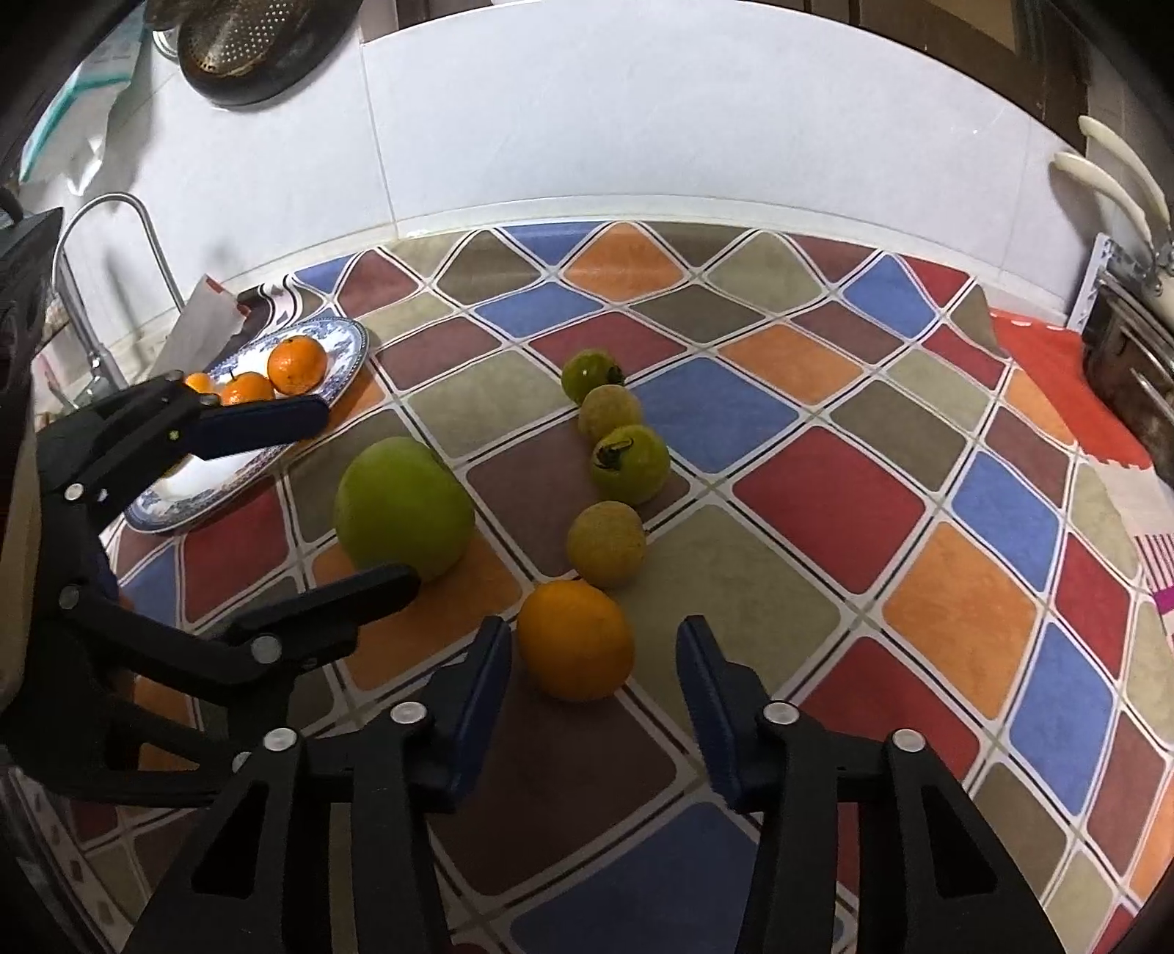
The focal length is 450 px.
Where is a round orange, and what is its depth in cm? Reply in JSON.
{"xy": [250, 385], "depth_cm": 20.5}
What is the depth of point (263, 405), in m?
0.122
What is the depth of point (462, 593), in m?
0.149
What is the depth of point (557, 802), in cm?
10.4
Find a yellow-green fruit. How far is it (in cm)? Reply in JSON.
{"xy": [605, 541], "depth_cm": 13.4}
